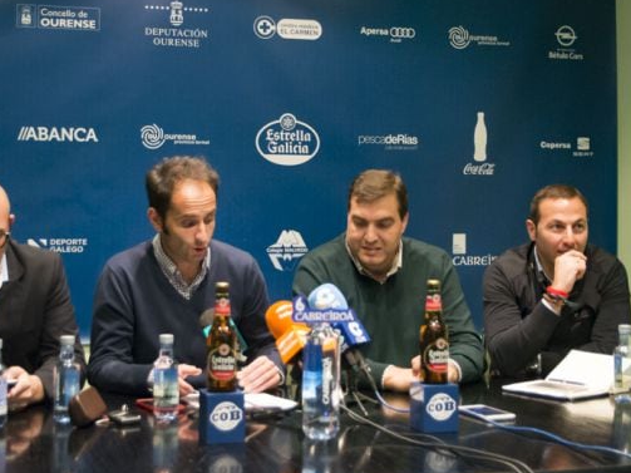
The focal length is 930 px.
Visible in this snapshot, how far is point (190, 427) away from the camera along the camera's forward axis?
2134mm

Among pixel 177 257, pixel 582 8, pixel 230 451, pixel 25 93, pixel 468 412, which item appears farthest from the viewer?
pixel 582 8

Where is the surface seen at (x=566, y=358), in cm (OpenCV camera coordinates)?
(77, 37, 288)

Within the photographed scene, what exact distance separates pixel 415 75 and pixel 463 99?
0.86 feet

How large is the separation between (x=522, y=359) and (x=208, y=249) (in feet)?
3.53

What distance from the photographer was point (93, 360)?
2.73 metres

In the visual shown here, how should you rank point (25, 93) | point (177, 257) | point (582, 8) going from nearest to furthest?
point (177, 257) < point (25, 93) < point (582, 8)

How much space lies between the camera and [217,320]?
2021 mm

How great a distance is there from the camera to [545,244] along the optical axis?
3.35 m

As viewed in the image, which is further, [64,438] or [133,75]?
[133,75]

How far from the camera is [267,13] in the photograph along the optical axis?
4173mm

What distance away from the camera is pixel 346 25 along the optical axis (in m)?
4.28

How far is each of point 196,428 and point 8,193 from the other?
206cm

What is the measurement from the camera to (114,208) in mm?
3972

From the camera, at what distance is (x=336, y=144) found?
14.0 ft

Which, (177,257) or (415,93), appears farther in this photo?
(415,93)

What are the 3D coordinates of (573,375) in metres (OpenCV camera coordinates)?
(0.75, 0.41, 2.75)

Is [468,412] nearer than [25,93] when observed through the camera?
Yes

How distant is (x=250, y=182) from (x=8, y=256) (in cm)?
160

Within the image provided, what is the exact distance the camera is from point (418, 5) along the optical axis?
172 inches

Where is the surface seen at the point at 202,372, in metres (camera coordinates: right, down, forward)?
(-0.33, 0.39, 2.67)

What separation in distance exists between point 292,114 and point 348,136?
0.28m

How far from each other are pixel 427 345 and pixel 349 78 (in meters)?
2.40
